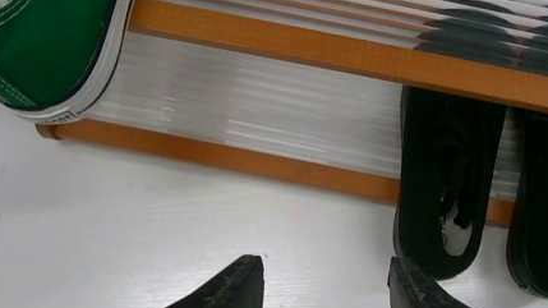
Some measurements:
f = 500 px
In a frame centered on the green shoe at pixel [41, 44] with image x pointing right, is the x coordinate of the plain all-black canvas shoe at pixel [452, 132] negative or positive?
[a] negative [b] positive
b
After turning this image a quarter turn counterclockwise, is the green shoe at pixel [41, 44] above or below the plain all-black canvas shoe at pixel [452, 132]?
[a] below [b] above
a
